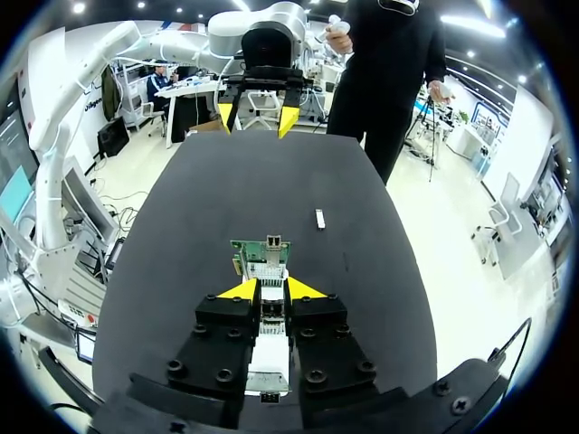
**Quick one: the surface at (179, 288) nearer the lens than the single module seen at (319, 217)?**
yes

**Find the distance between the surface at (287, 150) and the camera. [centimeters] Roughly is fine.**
Its depth is about 59cm.

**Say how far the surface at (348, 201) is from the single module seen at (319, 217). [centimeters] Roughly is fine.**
Around 10cm, point to point.

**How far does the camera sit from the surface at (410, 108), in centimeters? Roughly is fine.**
Maybe 65cm.

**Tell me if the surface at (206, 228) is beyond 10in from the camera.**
yes

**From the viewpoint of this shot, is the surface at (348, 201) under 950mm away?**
yes

